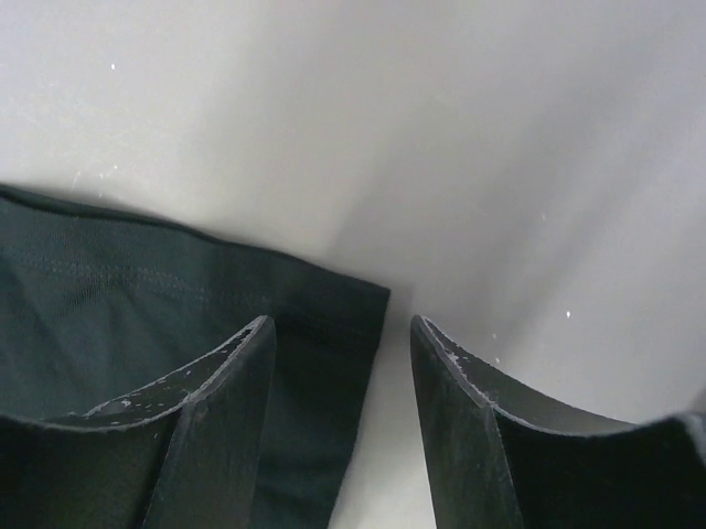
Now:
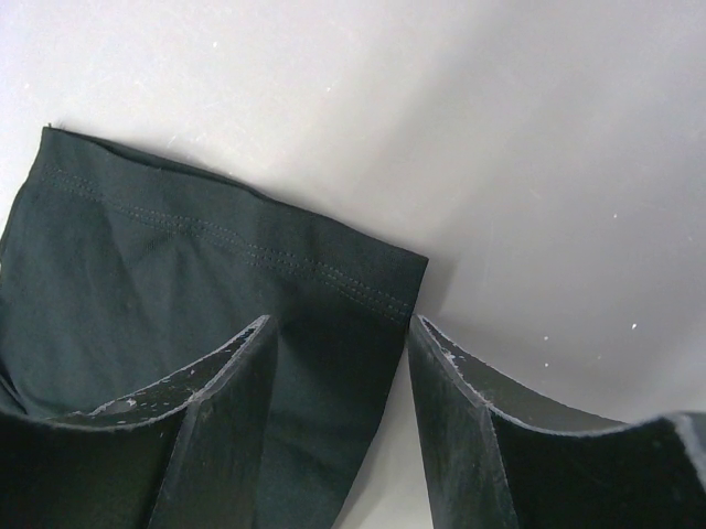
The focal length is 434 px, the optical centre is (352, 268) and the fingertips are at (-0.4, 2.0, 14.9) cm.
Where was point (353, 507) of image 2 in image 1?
out of view
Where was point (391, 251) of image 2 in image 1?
[352, 284]
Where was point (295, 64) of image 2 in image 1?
[210, 85]
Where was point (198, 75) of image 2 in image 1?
[97, 101]
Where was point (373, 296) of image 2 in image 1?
[338, 332]
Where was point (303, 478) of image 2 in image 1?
[280, 519]
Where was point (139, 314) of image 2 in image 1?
[71, 375]
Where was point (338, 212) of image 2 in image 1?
[287, 247]
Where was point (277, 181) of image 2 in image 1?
[208, 216]
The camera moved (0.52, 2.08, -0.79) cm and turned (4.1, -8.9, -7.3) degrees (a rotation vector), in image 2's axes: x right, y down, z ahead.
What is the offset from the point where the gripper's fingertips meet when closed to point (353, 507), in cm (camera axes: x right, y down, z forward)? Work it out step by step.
In image 1: out of view, so can't triangulate
Depth by eye ≈ 16.1 cm
Right of the camera = (x - centre x) × depth / focal length = (353 - 352) × 16.1 / 434 = 0.0 cm
Down from the camera = (y - centre y) × depth / focal length = (507 - 268) × 16.1 / 434 = 8.9 cm
Offset = (right, down, depth) - fingertips = (0.0, 8.9, 16.1) - (-0.4, 2.0, 14.9) = (0.4, 6.9, 1.2) cm
Would the fingertips close on that exact spot? no
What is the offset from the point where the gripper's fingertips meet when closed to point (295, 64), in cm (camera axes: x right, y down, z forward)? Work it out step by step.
In image 1: (210, 85)
Lens distortion: small
Corrected for the turn = (210, 85) rotated by (-4.1, 8.9, 7.3) degrees = (305, 115)
Disparity in y = 115 - 64 = 51 px
Pixels from centre = 115 - 268 = -153 px
Depth = (focal length × move down - pixels from centre × move ahead) / disparity = (434 × 2.08 - (-153) × (-0.79)) / 51 = (902.72 - 120.87) / 51 = 781.85 / 51 = 15.3 cm
Right of the camera = (x - centre x) × depth / focal length = (295 - 352) × 15.3 / 434 = -2.0 cm
Down from the camera = (y - centre y) × depth / focal length = (64 - 268) × 15.3 / 434 = -7.2 cm
Offset = (right, down, depth) - fingertips = (-2.0, -7.2, 15.3) - (-0.4, 2.0, 14.9) = (-1.6, -9.2, 0.4) cm
Would the fingertips close on that exact spot? no
